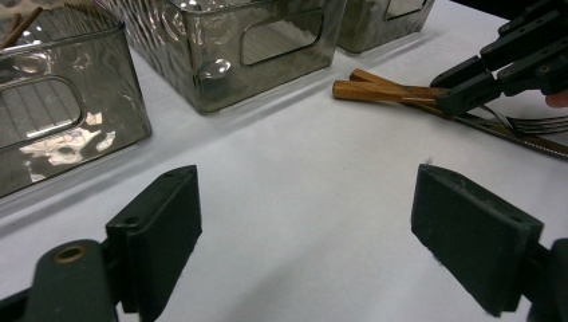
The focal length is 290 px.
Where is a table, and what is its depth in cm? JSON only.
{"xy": [308, 181], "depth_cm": 19.0}
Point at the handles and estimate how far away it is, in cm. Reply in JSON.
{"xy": [375, 89], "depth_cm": 24.9}
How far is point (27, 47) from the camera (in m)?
0.13
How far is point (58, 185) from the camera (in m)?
0.17
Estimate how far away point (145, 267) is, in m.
0.06
